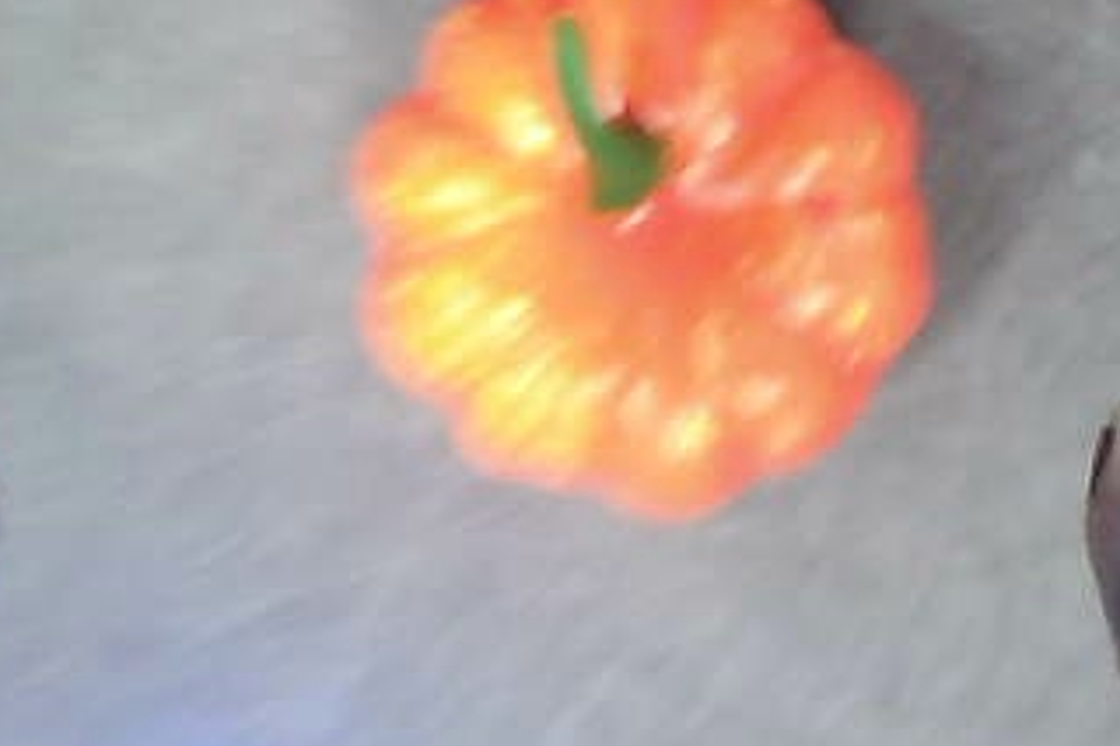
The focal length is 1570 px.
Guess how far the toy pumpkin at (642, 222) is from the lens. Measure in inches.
9

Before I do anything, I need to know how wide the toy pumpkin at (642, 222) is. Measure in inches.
3

